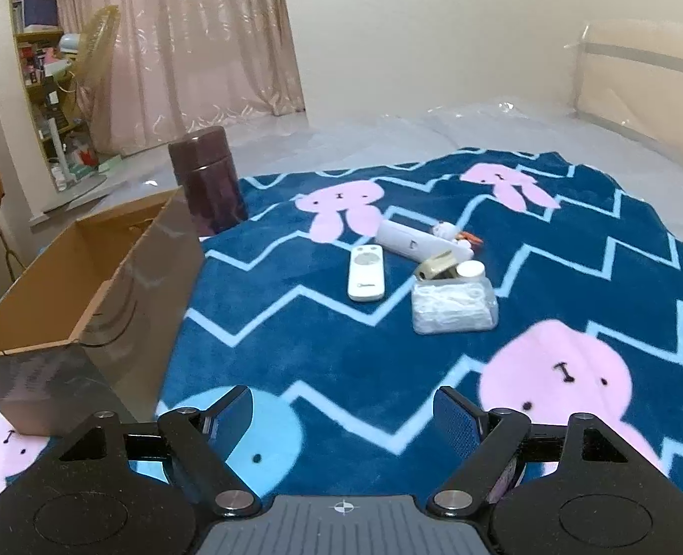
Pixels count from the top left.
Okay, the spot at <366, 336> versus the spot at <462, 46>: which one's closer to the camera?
the spot at <366, 336>
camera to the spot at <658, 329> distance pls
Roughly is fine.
290mm
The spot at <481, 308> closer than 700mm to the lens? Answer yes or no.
yes
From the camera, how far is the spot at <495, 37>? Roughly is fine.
1211mm
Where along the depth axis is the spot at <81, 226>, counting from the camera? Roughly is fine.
507mm
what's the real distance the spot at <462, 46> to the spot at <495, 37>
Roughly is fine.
163mm
